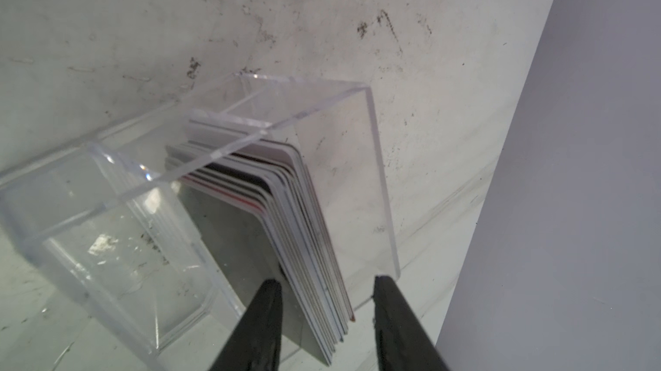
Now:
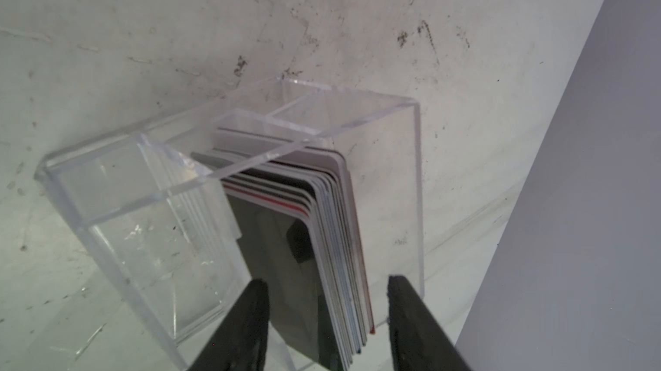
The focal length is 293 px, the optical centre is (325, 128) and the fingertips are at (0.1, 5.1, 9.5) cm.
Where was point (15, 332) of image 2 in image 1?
out of view
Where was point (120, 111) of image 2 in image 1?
[64, 123]
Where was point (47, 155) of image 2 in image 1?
out of view
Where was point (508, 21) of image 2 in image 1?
[468, 6]
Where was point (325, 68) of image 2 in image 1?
[285, 64]
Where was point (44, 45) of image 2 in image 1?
out of view
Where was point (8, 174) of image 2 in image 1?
out of view
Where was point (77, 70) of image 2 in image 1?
[12, 84]
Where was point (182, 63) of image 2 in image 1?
[129, 69]
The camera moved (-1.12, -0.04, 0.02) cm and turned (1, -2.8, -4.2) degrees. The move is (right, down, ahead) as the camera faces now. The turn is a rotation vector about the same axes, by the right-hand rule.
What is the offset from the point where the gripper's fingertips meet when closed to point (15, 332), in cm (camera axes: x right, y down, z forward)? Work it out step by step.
Same point in image 1: out of view, so can't triangulate
Estimated depth: about 11.2 cm
Right of the camera: about -11.9 cm
Down from the camera: about 7.3 cm
Offset = (right, down, depth) - fingertips = (-11.9, 7.3, 11.2) - (0.1, 5.1, 9.5) = (-12.0, 2.2, 1.7) cm
Would closing now pinch that exact spot? no
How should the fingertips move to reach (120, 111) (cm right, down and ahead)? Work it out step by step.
Same point in image 1: (64, 123)
Lens distortion: small
With the camera's turn undone = (64, 123) rotated by (-1, 2.8, 4.2) degrees = (90, 110)
Disparity in x = 90 - 120 = -30 px
Pixels from centre = 90 - 325 = -235 px
Depth = (focal length * move right - pixels from centre * move ahead) / disparity = (293 * (-1.12) - (-235) * 0.02) / (-30) = (-328.16 - (-4.7)) / (-30) = -323.46 / (-30) = 10.8 cm
Right of the camera = (x - centre x) * depth / focal length = (120 - 325) * 10.8 / 293 = -7.6 cm
Down from the camera = (y - centre y) * depth / focal length = (111 - 128) * 10.8 / 293 = -0.6 cm
Offset = (right, down, depth) - fingertips = (-7.6, -0.6, 10.8) - (0.1, 5.1, 9.5) = (-7.7, -5.7, 1.3) cm
Would closing now pinch that exact spot? no
